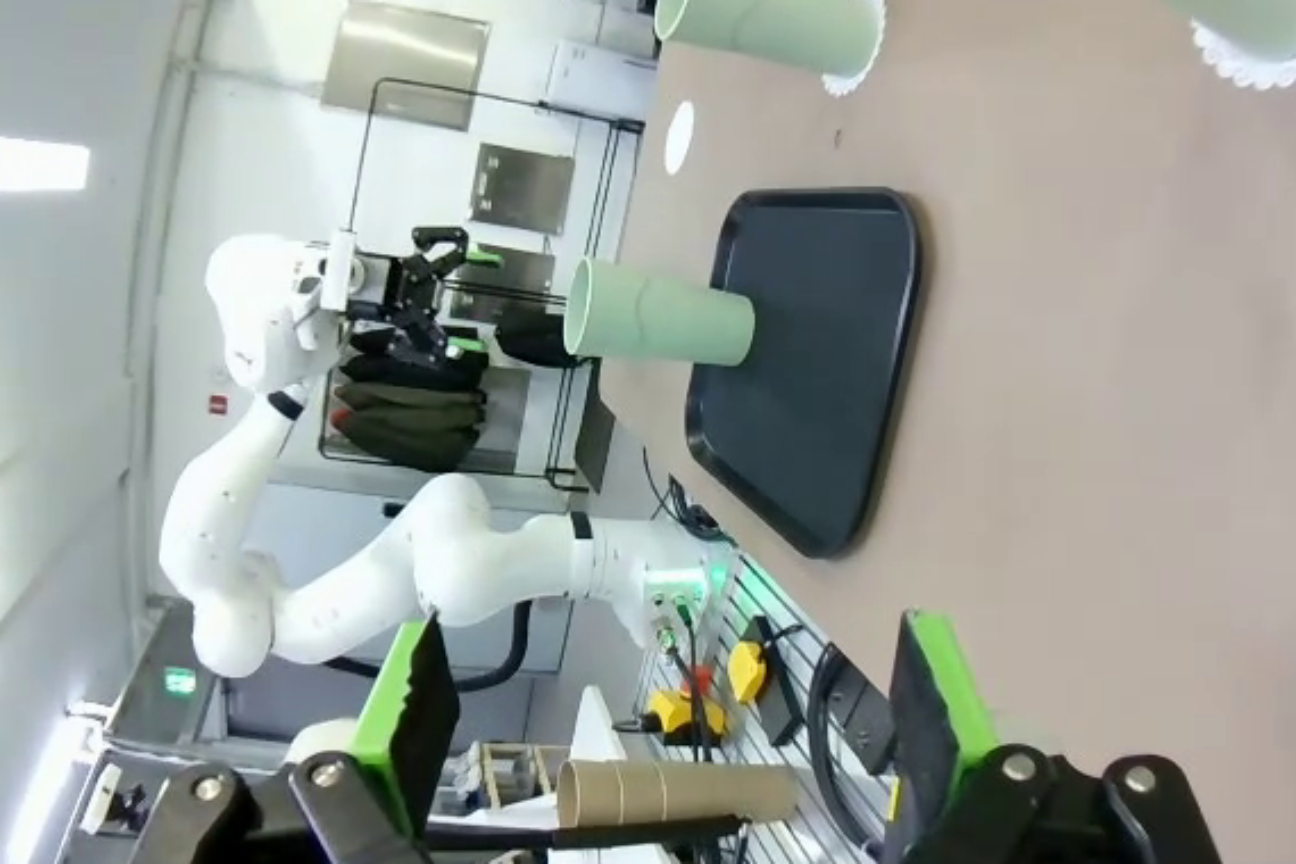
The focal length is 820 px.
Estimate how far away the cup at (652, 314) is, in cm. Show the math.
Real size ~ 16.9 cm
Endpoints: (568, 305), (753, 325)
Size in the image = sqrt((753 - 568)**2 + (325 - 305)**2) = 186 px
Distance = focal length * real size / size in the image = 820 * 16.9 / 186 = 74.5 cm
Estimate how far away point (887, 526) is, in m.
0.511
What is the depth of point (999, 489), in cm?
41.8
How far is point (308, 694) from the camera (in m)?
4.417
